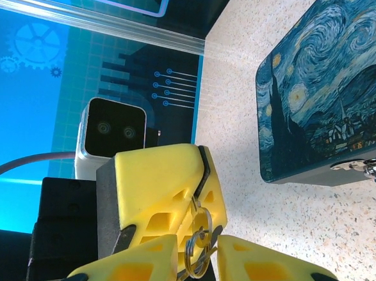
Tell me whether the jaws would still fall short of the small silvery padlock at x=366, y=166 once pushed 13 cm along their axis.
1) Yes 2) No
2
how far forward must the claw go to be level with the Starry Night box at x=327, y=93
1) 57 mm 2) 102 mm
2
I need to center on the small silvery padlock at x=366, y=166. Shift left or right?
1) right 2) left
1
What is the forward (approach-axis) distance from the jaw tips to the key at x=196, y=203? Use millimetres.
13 mm
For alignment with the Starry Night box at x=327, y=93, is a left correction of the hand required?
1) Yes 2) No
2
